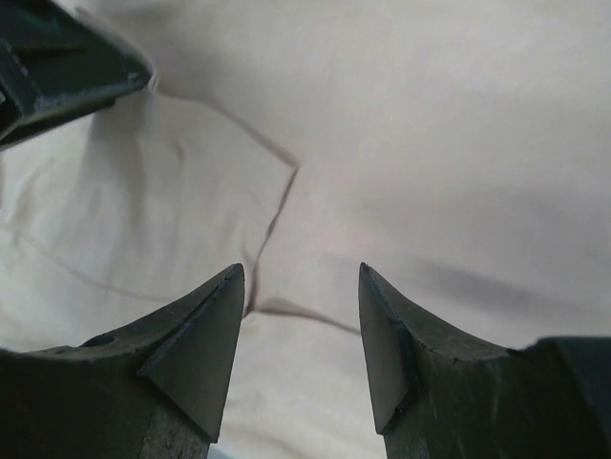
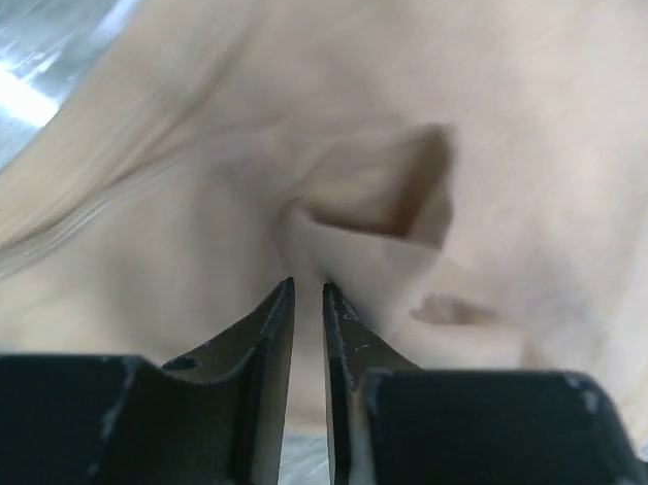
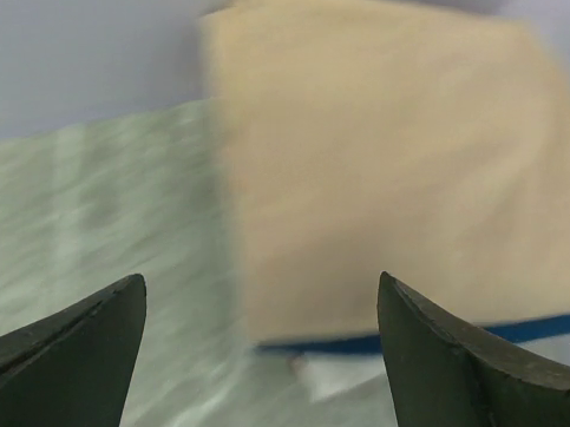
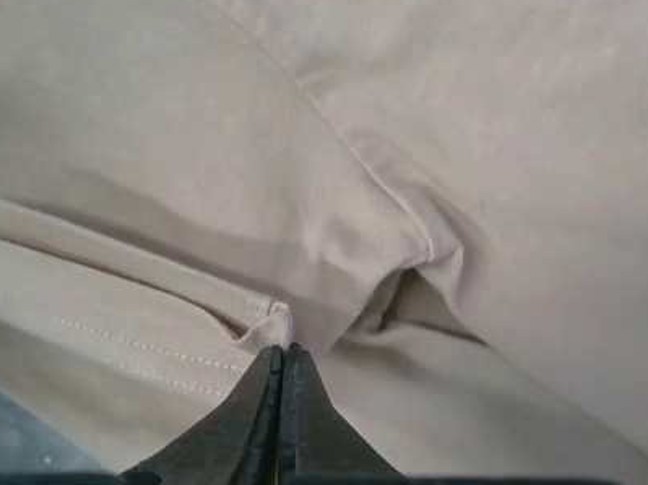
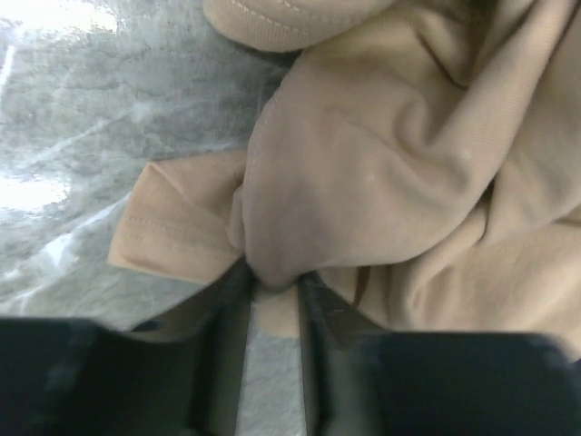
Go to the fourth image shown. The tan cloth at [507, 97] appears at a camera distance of 16.8cm.
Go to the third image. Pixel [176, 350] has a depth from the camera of 31.6cm.
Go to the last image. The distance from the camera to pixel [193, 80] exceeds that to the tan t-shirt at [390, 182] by 2.2cm.
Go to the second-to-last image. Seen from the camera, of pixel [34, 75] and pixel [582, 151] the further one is pixel [34, 75].
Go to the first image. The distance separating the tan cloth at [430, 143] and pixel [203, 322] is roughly 16.1cm.
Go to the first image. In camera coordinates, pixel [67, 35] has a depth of 17.4cm.
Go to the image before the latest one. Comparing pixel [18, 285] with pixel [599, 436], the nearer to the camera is pixel [599, 436].
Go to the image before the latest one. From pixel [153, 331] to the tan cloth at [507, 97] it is 11.5cm.
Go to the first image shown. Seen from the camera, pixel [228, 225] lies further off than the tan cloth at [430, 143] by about 3.8cm.
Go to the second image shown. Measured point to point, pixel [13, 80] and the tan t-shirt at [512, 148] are 19.0cm apart.
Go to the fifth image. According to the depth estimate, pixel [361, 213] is 11.5cm from the camera.
